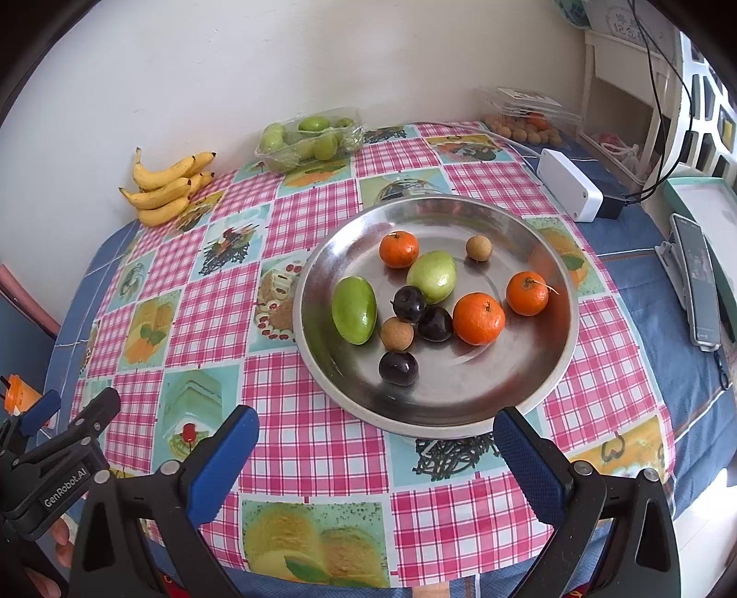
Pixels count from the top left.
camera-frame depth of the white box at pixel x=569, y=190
26.0 centimetres.

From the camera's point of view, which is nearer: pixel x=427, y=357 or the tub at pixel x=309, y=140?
Pixel x=427, y=357.

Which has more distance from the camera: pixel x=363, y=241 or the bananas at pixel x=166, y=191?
The bananas at pixel x=166, y=191.

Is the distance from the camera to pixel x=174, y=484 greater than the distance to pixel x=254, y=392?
No.

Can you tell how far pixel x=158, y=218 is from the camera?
43.1 centimetres.

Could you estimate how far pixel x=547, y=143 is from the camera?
36.7 centimetres.

